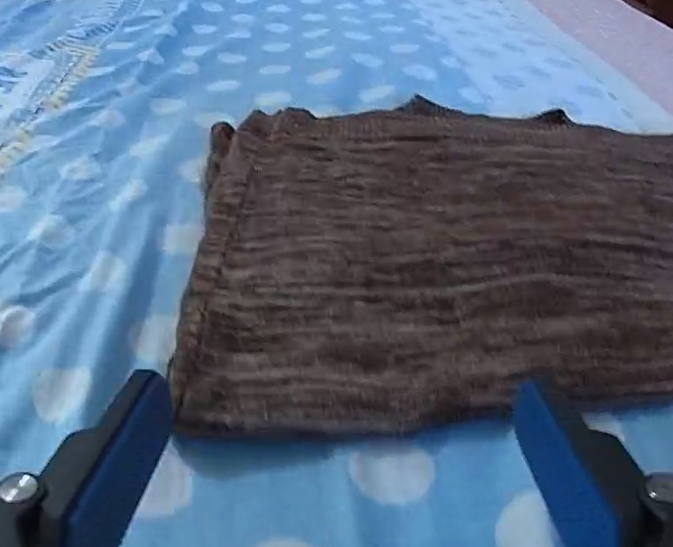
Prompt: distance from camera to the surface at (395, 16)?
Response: 0.622 metres.

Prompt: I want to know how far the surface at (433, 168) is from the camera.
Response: Maybe 0.328 metres.

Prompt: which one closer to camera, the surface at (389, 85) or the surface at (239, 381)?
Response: The surface at (239, 381).

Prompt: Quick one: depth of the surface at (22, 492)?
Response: The surface at (22, 492) sits about 0.068 metres away.

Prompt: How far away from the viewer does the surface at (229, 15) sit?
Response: About 0.610 metres from the camera.

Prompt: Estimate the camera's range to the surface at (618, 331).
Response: It's about 0.231 metres away.

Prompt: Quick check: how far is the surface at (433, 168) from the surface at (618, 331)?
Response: I'd say 0.153 metres.

